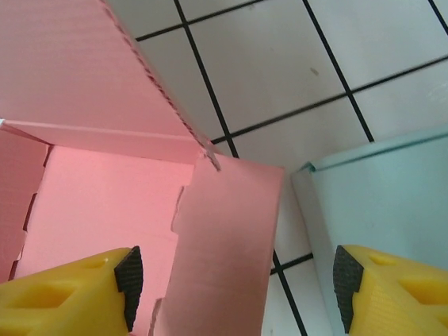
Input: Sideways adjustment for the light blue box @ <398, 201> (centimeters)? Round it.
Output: right 10
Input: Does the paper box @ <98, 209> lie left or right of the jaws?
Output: left
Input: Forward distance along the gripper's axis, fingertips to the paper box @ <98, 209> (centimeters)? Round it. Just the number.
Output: 11
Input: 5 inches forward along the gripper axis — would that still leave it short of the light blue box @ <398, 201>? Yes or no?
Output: no
